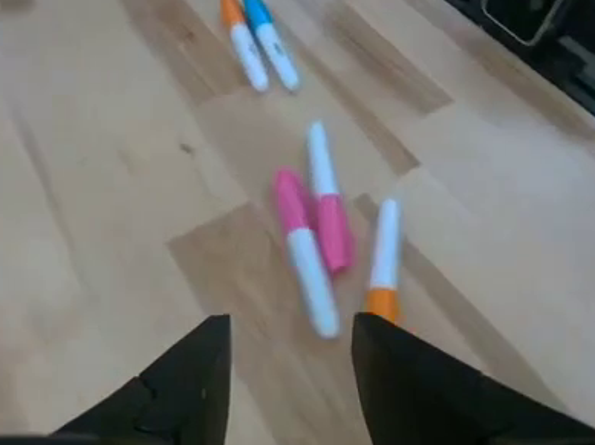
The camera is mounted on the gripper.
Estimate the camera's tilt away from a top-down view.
33 deg
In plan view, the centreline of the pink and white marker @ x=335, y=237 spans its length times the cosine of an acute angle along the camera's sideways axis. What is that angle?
80 deg
